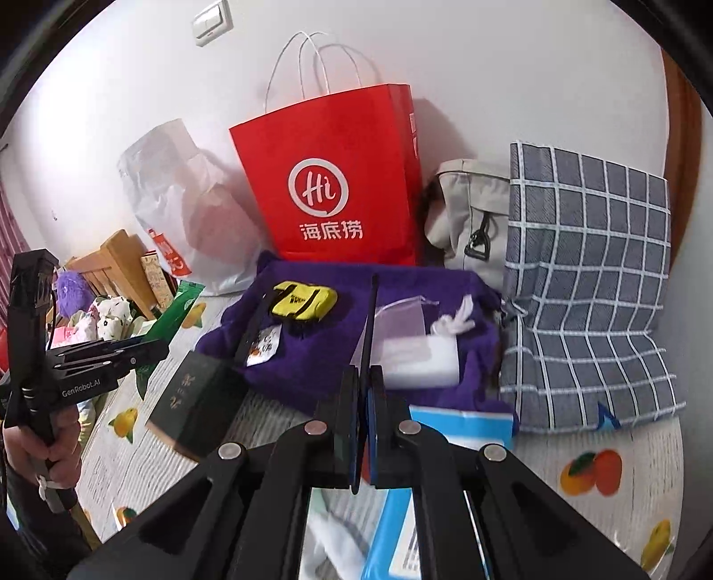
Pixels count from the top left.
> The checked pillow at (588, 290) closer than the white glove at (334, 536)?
no
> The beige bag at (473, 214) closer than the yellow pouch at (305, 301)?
yes
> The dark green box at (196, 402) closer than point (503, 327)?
yes
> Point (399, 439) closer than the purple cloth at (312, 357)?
yes
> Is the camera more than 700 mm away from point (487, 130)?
no
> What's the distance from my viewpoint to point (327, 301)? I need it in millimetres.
roughly 367 mm
